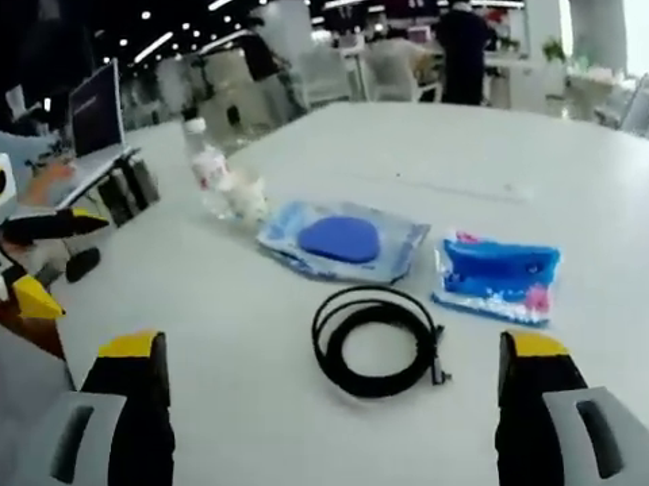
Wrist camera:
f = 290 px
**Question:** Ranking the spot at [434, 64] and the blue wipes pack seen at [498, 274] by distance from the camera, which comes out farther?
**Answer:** It's the spot at [434, 64].

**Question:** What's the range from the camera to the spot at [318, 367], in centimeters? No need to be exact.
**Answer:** Approximately 24 cm.

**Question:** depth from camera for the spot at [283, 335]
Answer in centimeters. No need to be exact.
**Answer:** Estimated at 27 cm.

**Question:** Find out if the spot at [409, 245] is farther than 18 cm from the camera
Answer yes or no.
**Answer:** yes

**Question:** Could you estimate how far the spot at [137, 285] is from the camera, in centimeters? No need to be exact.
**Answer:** Around 37 cm.

